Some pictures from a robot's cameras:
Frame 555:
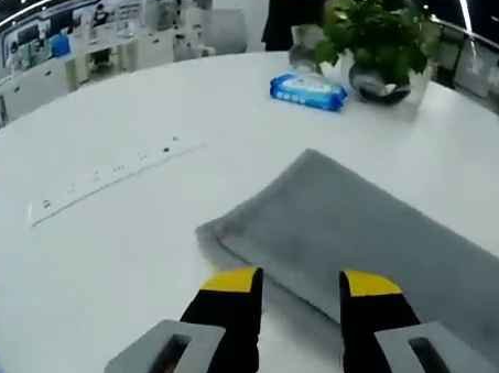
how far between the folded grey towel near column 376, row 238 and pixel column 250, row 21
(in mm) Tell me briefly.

They're about 3218 mm apart.

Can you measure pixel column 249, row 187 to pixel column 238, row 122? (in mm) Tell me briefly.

167 mm

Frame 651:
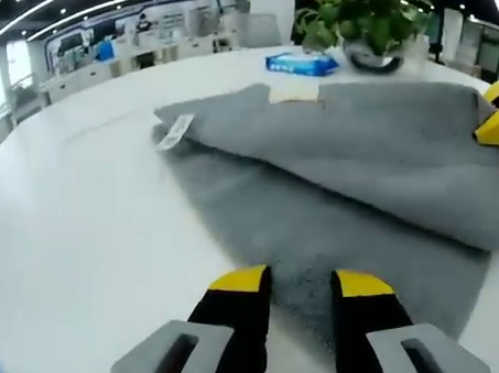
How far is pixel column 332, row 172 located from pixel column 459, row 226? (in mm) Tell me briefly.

approx 96 mm

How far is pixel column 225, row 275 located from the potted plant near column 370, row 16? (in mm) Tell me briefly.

Straight line: 614 mm.

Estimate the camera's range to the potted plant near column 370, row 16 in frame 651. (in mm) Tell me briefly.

Its depth is about 397 mm.

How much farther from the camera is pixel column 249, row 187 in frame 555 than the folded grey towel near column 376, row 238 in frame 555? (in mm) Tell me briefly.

75 mm behind.

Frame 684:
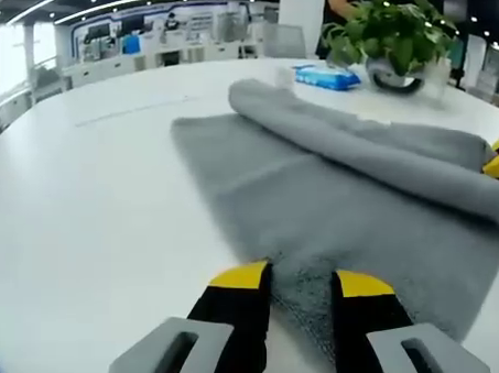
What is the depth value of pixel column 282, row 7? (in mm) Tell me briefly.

The depth is 3117 mm.

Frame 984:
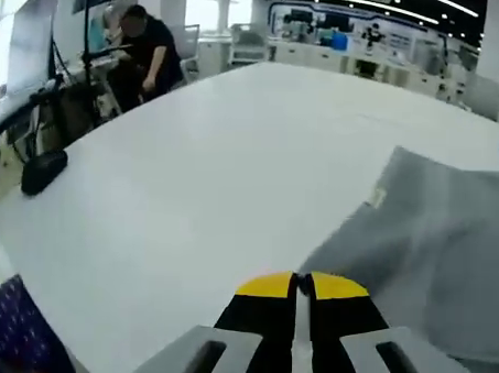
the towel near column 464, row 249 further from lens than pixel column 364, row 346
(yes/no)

yes

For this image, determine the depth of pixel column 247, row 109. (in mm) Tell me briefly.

Roughly 449 mm.

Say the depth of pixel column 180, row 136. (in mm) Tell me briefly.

The depth is 352 mm.

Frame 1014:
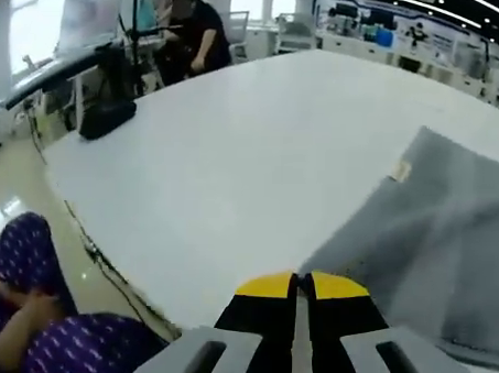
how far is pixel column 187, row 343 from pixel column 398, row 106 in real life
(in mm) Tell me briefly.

roughly 491 mm

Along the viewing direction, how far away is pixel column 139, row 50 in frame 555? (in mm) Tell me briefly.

Its depth is about 1925 mm.

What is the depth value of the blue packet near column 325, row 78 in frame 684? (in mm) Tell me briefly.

The blue packet near column 325, row 78 in frame 684 sits about 492 mm away.

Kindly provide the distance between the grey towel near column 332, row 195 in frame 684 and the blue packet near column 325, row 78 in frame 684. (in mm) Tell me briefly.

About 434 mm.

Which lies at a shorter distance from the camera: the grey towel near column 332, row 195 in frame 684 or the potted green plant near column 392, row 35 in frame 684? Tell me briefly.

The grey towel, I think.

